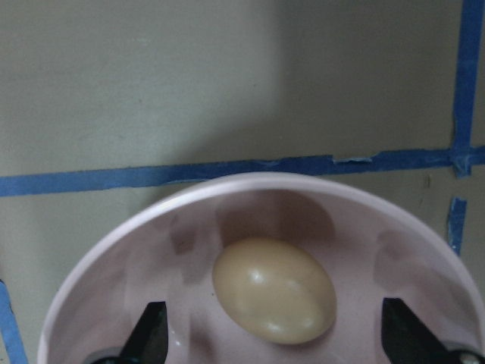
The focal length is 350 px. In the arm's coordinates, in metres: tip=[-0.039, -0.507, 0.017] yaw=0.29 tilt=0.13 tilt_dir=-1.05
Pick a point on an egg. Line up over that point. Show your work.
Egg: at (274, 290)
Where the gripper would land: (271, 309)
Error right in the image ≈ -0.001 m
Error up in the image ≈ 0.016 m
Image right, in the arm's axes = (cos(yaw), sin(yaw)) = (cos(0.29), sin(0.29)) = (0.958, 0.286)
Image up, in the arm's axes = (-sin(yaw), cos(yaw)) = (-0.286, 0.958)
Move = error right * image right + error up * image up = -0.001 * (0.958, 0.286) + 0.016 * (-0.286, 0.958) = (-0.006, 0.015) m
New position = tip + move = (-0.039, -0.507) + (-0.006, 0.015) = (-0.045, -0.492) m
Distance to move = sqrt((-0.006)^2 + 0.015^2) = 0.016 m
Lined up already (within 0.02 m)? 0.016 < 0.02, so yes
